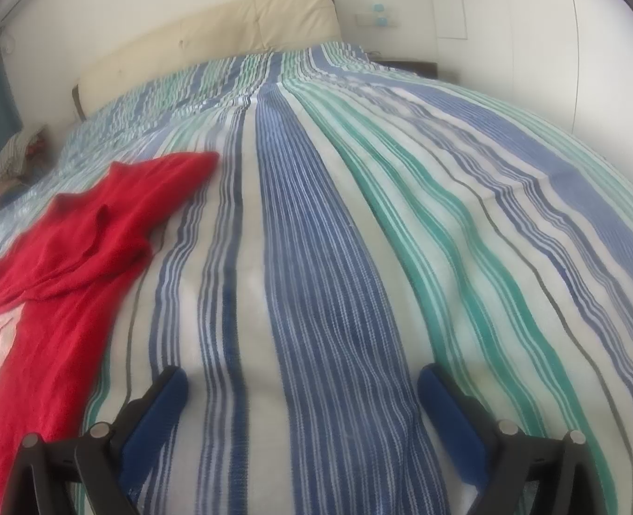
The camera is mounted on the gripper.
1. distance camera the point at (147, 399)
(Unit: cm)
7.2 cm
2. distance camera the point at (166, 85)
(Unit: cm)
109.3 cm
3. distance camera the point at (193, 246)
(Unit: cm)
16.6 cm
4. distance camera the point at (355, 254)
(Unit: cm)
13.6 cm
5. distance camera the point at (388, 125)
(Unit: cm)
24.2 cm
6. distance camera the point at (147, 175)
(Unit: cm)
24.3 cm
